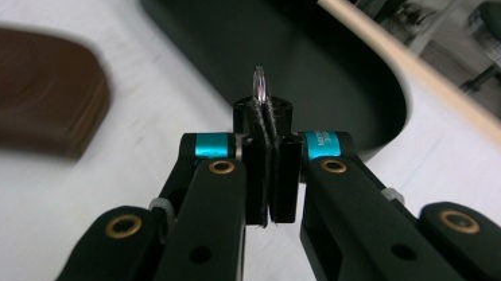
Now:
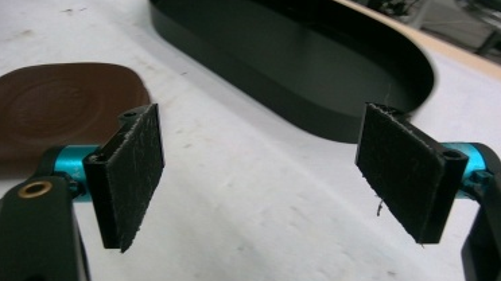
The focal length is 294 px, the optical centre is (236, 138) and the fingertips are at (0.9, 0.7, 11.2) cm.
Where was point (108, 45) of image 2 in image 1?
[84, 9]
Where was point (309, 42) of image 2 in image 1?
[296, 49]
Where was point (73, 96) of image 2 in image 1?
[20, 69]
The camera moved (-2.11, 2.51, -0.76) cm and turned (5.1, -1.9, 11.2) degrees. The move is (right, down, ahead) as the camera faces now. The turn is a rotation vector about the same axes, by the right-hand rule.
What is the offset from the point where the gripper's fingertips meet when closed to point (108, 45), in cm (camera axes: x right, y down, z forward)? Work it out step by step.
In image 1: (84, 9)
Lens distortion: small
With the camera's turn undone = (84, 9) rotated by (-5.1, 1.9, -11.2) degrees = (82, 70)
Disparity in x = 82 - 108 = -26 px
Pixels from centre = 82 - 236 = -154 px
Depth = (focal length * move right - pixels from centre * move ahead) / disparity = (294 * (-2.11) - (-154) * (-0.76)) / (-26) = (-620.34 - 117.04) / (-26) = -737.38 / (-26) = 28.4 cm
Right of the camera ≈ -12.4 cm
Down from the camera ≈ -9.1 cm
Offset = (right, down, depth) - fingertips = (-12.4, -9.1, 28.4) - (0.9, 0.7, 11.2) = (-13.3, -9.8, 17.2) cm
Would the fingertips close on that exact spot? no
